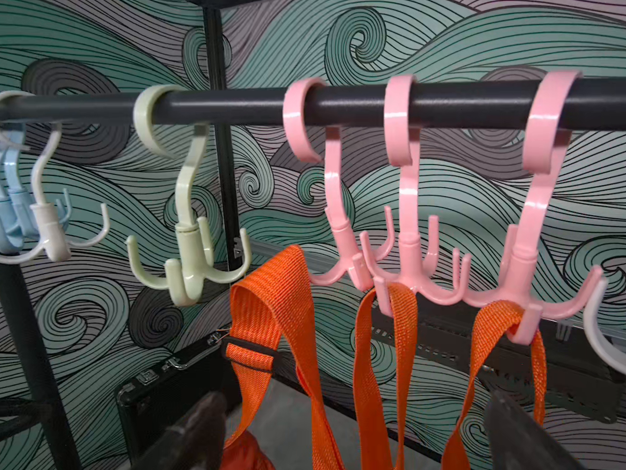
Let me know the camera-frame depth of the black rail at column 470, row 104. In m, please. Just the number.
0.122
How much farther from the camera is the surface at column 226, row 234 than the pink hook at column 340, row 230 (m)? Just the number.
0.765
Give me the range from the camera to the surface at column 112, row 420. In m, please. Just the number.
0.791
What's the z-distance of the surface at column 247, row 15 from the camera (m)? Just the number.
0.743
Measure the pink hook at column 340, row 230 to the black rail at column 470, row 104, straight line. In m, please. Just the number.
0.092
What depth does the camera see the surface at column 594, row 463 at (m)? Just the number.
0.513
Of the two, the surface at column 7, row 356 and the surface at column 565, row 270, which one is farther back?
surface at column 7, row 356
